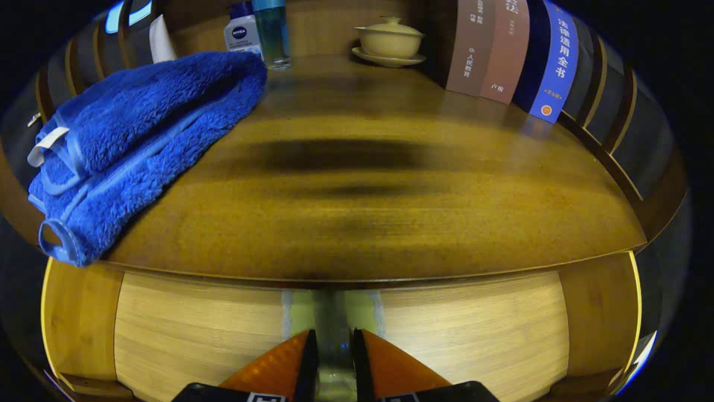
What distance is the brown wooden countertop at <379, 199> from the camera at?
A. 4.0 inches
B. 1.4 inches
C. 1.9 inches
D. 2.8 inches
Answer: A
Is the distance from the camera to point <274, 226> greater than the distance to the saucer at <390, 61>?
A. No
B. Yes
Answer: A
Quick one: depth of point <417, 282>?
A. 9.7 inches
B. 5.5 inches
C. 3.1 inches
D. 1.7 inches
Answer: C
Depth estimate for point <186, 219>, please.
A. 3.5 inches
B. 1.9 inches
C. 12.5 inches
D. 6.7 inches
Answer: A
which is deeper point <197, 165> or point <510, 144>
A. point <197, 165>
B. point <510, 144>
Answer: B
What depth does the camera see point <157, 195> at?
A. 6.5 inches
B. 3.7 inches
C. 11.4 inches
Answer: B
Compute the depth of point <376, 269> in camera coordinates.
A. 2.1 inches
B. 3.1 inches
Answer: B
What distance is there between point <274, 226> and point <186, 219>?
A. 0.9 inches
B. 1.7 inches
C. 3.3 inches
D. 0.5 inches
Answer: B
